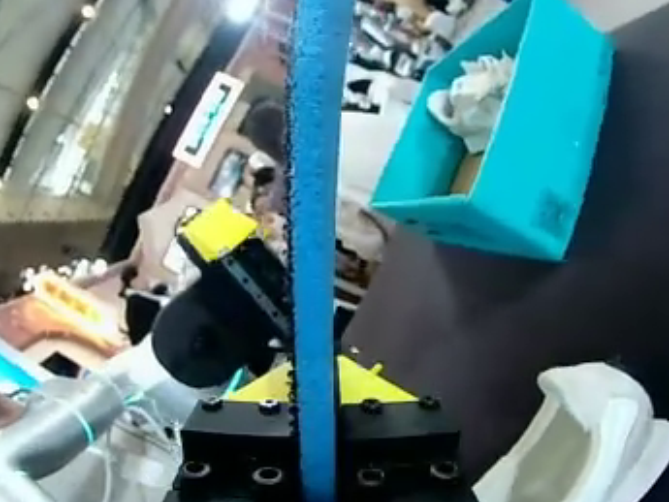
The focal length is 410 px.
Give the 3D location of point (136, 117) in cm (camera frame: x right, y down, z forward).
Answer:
(-342.1, -225.0, 618.7)

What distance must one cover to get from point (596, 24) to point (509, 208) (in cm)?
203.3

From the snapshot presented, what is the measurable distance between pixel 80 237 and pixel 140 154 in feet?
6.260

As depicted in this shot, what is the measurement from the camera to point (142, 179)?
6.657 meters

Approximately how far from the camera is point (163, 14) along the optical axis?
5403mm

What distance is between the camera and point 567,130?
0.384 meters

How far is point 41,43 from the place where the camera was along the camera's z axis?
13.084ft

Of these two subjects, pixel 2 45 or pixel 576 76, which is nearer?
pixel 576 76

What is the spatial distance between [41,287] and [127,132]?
125.11 inches

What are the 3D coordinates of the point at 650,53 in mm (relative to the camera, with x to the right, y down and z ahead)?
(374, -217, 328)

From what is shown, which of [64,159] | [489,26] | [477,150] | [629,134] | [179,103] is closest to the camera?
[629,134]

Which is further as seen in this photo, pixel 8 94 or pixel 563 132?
pixel 8 94

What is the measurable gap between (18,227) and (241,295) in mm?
6684

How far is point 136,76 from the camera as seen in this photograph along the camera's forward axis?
19.068ft

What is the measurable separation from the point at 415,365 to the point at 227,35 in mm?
6757

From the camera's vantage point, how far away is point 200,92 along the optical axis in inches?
249.14

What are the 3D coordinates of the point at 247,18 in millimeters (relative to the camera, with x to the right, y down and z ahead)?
(-1418, -3766, 5771)

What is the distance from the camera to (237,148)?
6.583 m

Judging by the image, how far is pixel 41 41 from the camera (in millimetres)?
3972

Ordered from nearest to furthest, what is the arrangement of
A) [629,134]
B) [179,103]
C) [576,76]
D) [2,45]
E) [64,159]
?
[629,134]
[576,76]
[2,45]
[64,159]
[179,103]

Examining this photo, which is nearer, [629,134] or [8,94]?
[629,134]

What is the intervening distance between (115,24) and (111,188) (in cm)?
293.5

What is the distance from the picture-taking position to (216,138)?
6525 millimetres
